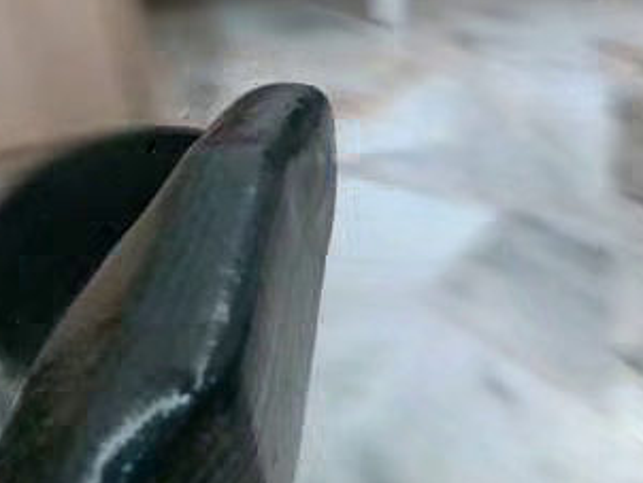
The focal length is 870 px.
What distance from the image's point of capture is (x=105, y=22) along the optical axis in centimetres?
97.7

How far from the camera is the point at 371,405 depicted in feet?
3.039

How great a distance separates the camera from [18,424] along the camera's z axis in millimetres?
60

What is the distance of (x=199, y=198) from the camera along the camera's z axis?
0.068 m

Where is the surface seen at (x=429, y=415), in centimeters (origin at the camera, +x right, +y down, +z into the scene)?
(11.3, 17.9, 91.7)

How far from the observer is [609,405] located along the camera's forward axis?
914 millimetres

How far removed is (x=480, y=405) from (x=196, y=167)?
88.5 cm

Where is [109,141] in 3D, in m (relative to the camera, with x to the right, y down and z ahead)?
(-0.199, -0.096, 0.828)

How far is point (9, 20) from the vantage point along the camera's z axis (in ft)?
3.122

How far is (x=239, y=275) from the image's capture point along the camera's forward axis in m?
0.062

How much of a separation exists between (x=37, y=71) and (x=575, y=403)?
2.313 feet

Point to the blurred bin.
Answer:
(62, 250)

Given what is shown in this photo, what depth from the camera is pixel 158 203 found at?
0.071 metres

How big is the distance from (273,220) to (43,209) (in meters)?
0.798
